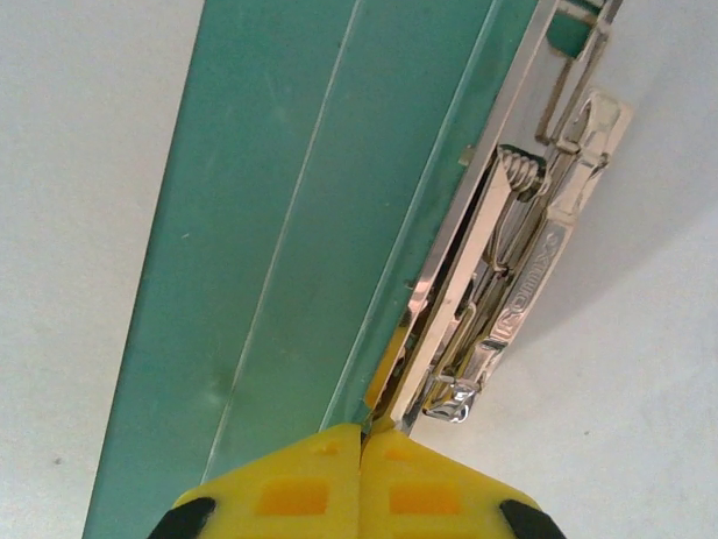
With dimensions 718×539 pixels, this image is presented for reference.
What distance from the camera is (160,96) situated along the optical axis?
0.061 meters

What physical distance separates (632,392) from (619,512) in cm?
4.6

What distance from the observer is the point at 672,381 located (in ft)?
0.371

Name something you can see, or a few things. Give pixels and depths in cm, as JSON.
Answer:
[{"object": "metal fastener", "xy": [507, 283], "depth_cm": 8.5}]

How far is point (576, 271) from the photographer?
91mm

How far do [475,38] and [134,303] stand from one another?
66mm

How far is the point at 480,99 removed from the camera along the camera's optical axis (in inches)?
2.82

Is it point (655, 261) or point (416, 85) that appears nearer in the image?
point (416, 85)

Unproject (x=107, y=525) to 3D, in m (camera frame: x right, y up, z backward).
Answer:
(-0.048, -0.049, -0.086)

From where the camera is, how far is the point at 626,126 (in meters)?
0.081

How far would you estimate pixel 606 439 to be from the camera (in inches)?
4.56

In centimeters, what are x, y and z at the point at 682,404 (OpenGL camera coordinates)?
(8.4, -3.5, -11.8)

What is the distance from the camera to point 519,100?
0.242 ft

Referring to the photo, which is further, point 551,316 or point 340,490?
point 551,316

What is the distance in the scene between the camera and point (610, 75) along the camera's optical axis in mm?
76

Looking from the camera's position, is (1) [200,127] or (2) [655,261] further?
(2) [655,261]

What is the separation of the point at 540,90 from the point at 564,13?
11 millimetres

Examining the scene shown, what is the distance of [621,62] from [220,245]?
0.072 metres
